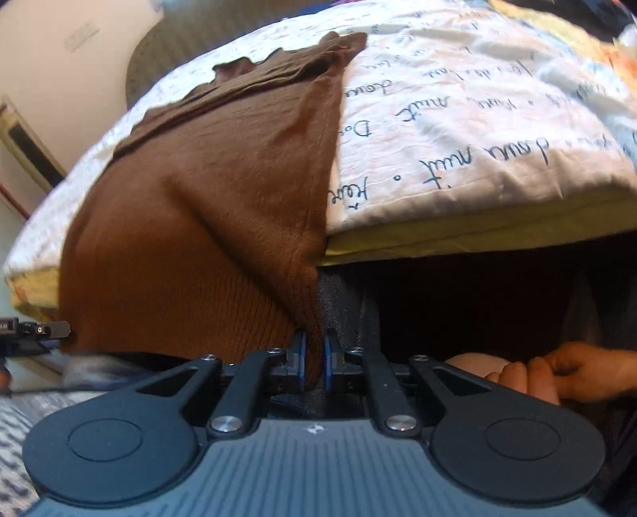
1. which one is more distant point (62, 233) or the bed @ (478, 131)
Point (62, 233)
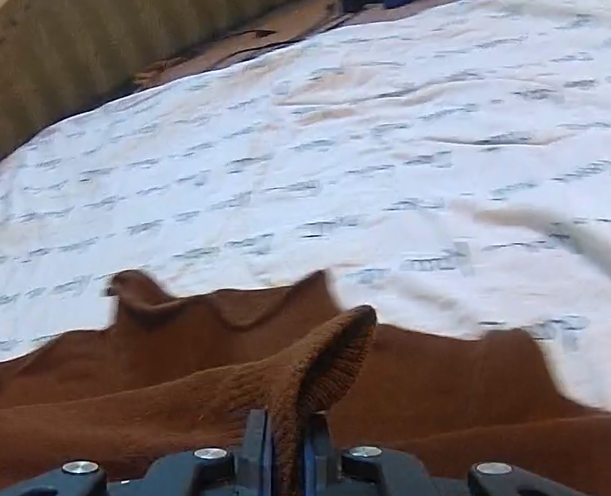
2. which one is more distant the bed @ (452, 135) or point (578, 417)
The bed @ (452, 135)
